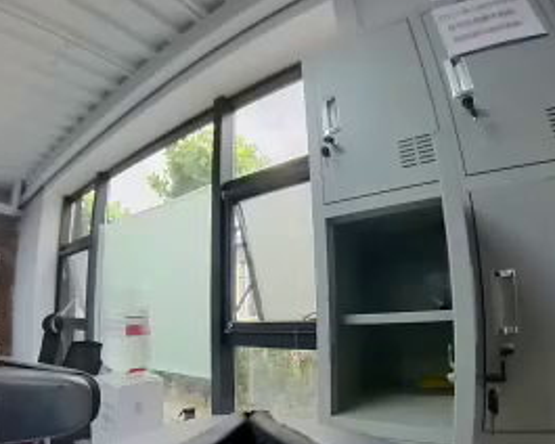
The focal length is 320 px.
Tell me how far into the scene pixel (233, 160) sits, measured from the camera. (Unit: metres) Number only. 1.98
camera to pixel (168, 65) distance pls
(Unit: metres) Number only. 1.89
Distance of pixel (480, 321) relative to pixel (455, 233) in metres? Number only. 0.26
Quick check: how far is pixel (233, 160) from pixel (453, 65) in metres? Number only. 1.53
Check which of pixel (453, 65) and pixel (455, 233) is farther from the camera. pixel (453, 65)
